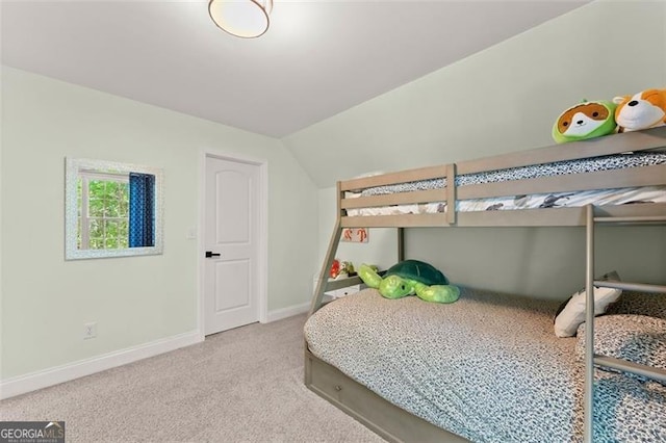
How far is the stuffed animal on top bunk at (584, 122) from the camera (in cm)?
119.8
